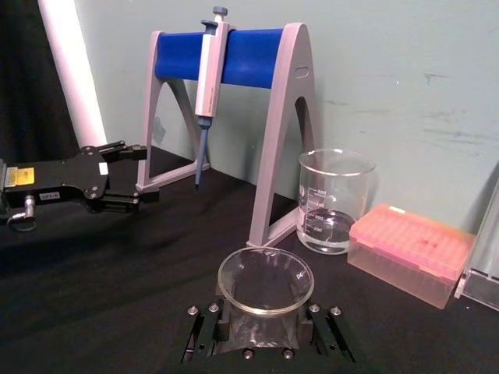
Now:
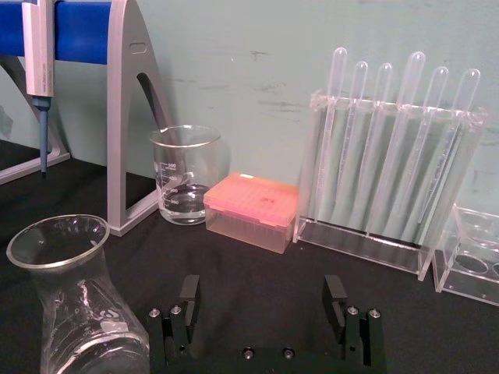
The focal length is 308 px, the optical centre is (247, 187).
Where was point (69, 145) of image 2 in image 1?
[209, 156]
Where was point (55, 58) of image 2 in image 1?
[221, 81]
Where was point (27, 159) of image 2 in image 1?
[176, 166]
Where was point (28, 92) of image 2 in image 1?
[196, 112]
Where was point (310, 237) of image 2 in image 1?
[481, 296]
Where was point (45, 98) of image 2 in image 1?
[208, 118]
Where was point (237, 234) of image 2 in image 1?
[384, 275]
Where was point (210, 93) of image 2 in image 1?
[365, 116]
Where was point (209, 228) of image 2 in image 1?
[350, 262]
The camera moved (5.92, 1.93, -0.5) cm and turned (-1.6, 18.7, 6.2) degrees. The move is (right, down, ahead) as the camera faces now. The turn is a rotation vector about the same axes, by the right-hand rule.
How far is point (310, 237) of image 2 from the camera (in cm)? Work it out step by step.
Match in image 1: (481, 296)
Lens distortion: small
Corrected for the turn = (481, 296) rotated by (1.6, -18.7, -6.2) degrees = (357, 253)
Shift in x = 357 - 310 = 47 px
Pixels from centre = 357 - 247 = 110 px
Depth = (focal length · move right - pixels from centre · move ahead) / shift = (308 · 5.92 - 110 · (-0.5)) / 47 = (1823.36 - (-55)) / 47 = 1878.36 / 47 = 40.0 cm
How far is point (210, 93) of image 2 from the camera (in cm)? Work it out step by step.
Match in image 1: (365, 116)
Lens distortion: small
Corrected for the turn = (365, 116) rotated by (1.6, -18.7, -6.2) degrees = (252, 105)
Shift in x = 252 - 210 = 42 px
Pixels from centre = 252 - 247 = 5 px
Depth = (focal length · move right - pixels from centre · move ahead) / shift = (308 · 5.92 - 5 · (-0.5)) / 42 = (1823.36 - (-2.5)) / 42 = 1825.86 / 42 = 43.5 cm
